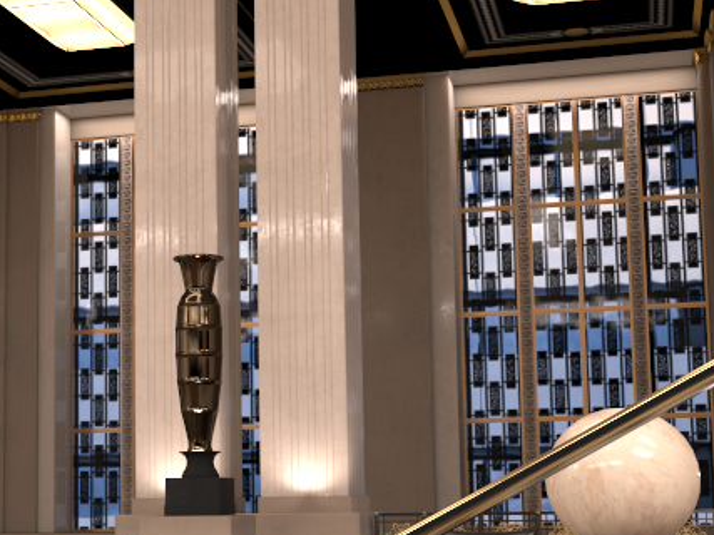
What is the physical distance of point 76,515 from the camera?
1936 centimetres

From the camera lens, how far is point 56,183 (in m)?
19.5

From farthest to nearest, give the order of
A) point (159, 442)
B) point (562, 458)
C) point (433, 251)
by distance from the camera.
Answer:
point (433, 251)
point (159, 442)
point (562, 458)

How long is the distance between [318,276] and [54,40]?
6.57m

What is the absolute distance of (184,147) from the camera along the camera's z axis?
11981 mm

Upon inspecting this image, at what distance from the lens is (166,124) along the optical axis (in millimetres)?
12045

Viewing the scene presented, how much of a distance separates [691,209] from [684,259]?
2.05 ft

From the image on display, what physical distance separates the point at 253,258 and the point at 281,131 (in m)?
7.69

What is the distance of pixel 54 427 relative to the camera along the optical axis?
18995 millimetres

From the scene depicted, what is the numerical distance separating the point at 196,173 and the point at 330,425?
2.34m

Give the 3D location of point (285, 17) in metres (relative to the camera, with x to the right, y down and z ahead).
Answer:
(-0.59, -2.02, 11.99)

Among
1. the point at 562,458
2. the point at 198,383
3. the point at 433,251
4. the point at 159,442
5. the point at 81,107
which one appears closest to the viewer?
the point at 562,458

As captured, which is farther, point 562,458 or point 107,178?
point 107,178

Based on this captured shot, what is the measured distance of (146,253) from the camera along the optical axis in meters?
11.9

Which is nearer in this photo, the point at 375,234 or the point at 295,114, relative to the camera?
the point at 295,114

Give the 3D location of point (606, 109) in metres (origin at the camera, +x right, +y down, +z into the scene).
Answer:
(3.09, -1.97, 18.83)

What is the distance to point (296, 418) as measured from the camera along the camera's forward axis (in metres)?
11.5

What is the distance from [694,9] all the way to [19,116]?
8.79 meters

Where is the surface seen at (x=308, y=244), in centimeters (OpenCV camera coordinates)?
(-39, -18, 1166)

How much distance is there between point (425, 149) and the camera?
61.0 feet

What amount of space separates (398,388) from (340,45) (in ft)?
23.2

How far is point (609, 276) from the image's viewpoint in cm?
1851

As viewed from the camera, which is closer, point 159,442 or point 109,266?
point 159,442
